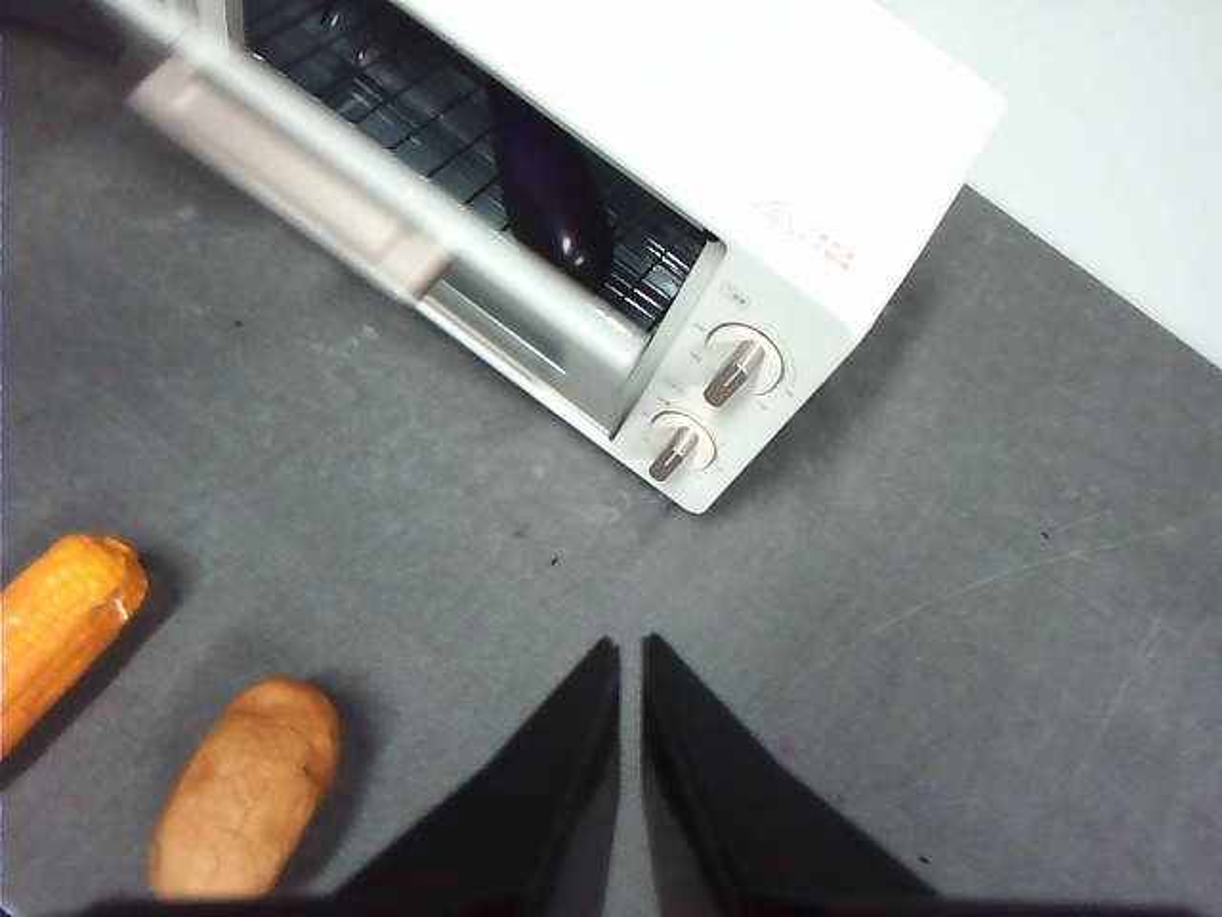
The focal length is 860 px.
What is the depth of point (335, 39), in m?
0.509
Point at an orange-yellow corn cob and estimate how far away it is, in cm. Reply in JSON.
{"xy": [58, 612], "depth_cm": 33.7}
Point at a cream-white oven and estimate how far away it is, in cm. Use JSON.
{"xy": [804, 134], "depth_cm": 37.3}
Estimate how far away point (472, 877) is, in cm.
6.7
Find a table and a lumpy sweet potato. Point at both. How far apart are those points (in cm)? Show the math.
Table: at (917, 631), depth: about 52.2 cm
Lumpy sweet potato: at (247, 786), depth: about 31.9 cm
Difference in the image plane: about 31.6 cm
Depth difference = 52.2 - 31.9 = 20.3 cm
Total distance = sqrt(difference in the image plane^2 + depth difference^2) = sqrt(31.6^2 + 20.3^2) = 37.6 cm
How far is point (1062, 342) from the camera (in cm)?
69.6
